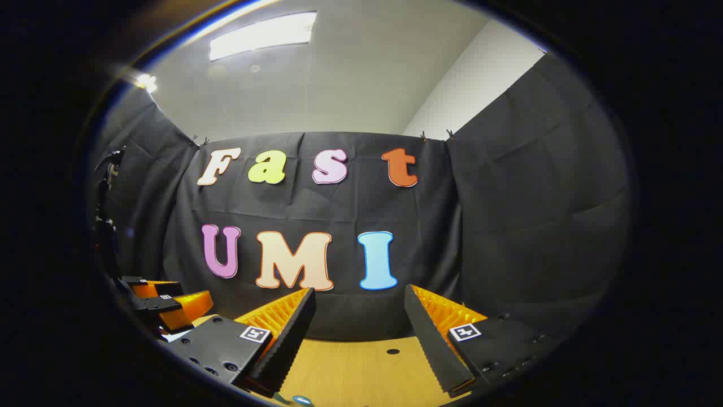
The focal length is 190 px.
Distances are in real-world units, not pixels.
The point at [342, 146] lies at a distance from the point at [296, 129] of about 82.1 inches.
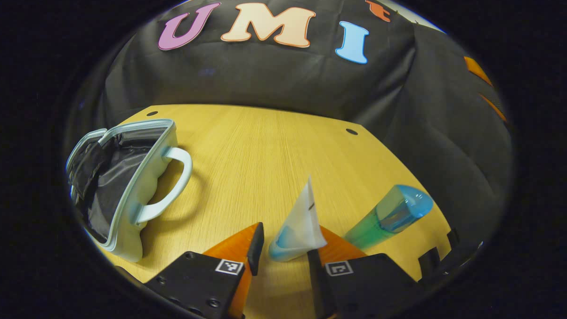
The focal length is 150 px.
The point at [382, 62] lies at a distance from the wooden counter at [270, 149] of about 27.1 inches.
